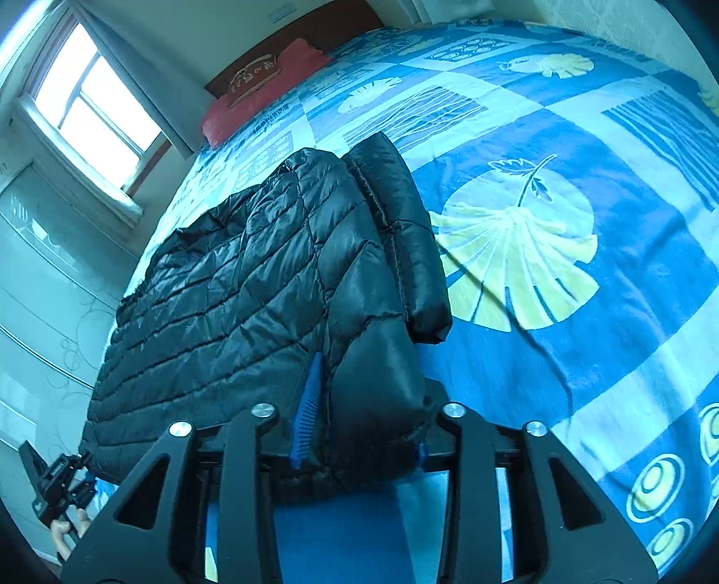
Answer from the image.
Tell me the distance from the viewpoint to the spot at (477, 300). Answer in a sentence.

Its depth is about 14.6 cm.

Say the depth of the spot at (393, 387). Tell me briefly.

About 8.7 cm.

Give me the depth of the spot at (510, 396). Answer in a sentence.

That's 11.1 cm.

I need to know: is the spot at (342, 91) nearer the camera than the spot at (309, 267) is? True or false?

False

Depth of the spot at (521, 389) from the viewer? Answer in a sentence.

It's about 11.0 cm away.

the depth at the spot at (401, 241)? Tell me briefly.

Somewhere near 13.4 cm.

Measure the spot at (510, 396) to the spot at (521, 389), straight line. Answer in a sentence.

It's about 0.6 cm.

